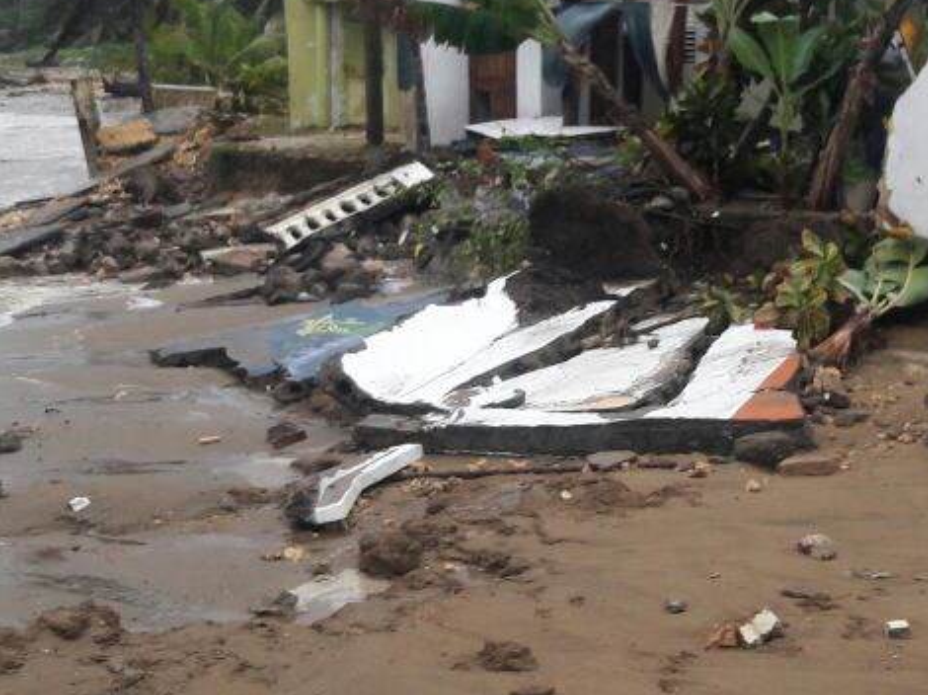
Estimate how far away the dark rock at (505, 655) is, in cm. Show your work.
Edge pixels: (472, 660), (537, 660)
True size ≈ 22.1 cm
Size in the image = 537 - 472 = 65 px
Focal length ≈ 1480 px
Depth = focal length × true size / size in the image = 1480 × 22.1 / 65 = 503.2 cm
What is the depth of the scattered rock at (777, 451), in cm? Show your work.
Edge pixels: (731, 456), (814, 444)
True size ≈ 41.1 cm
Size in the image = √((814 - 731)² + (456 - 444)²) = 84 px
Depth = focal length × true size / size in the image = 1480 × 41.1 / 84 = 724.1 cm
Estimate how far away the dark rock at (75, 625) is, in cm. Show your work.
Edge pixels: (36, 623), (124, 629)
True size ≈ 34.3 cm
Size in the image = √((124 - 36)² + (629 - 623)²) = 88 px
Depth = focal length × true size / size in the image = 1480 × 34.3 / 88 = 576.9 cm
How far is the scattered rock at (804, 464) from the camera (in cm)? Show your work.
Edge pixels: (776, 468), (841, 466)
True size ≈ 30.7 cm
Size in the image = √((841 - 776)² + (468 - 466)²) = 65 px
Depth = focal length × true size / size in the image = 1480 × 30.7 / 65 = 699.0 cm
